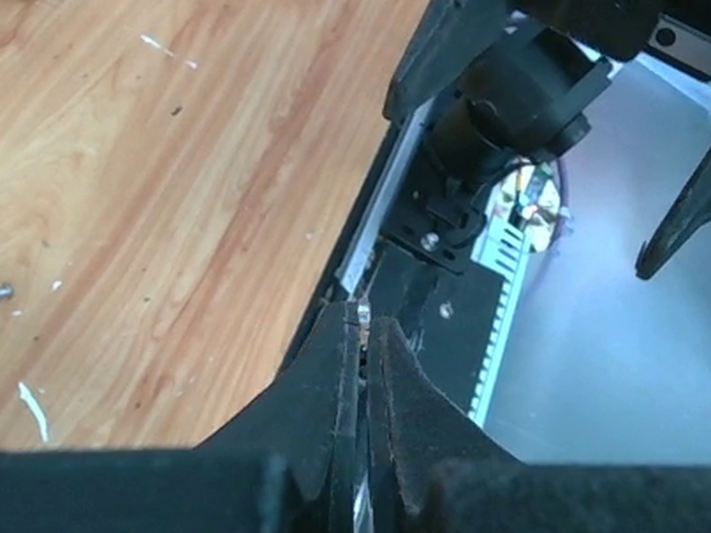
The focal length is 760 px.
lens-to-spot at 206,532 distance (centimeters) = 3.3
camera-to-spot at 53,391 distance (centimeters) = 41.3
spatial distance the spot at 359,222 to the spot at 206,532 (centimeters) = 50.9
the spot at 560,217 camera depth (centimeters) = 61.8
